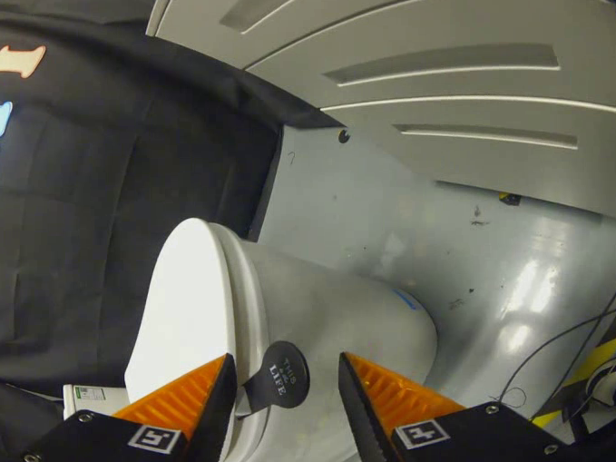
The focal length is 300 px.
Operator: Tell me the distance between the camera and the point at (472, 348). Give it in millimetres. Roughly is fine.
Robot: I'd say 445 mm.
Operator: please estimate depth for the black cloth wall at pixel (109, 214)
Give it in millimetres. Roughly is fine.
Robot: 902 mm or so.
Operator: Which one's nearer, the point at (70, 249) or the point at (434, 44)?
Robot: The point at (434, 44), by the look of it.
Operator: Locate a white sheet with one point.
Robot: I don't see a white sheet.
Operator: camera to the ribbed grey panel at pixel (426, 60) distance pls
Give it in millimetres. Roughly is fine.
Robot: 172 mm.
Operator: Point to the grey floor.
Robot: (499, 260)
